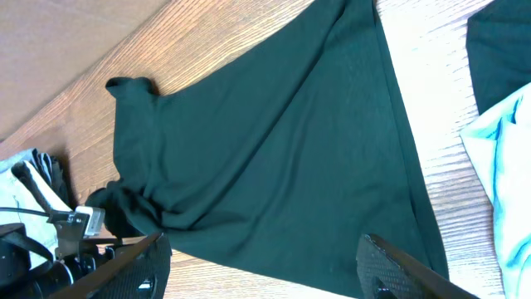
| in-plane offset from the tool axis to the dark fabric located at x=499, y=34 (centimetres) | right 23.1 / up 6.4 |
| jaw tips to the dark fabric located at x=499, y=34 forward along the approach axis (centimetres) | 21.6 |
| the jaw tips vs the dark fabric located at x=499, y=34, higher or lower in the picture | lower |
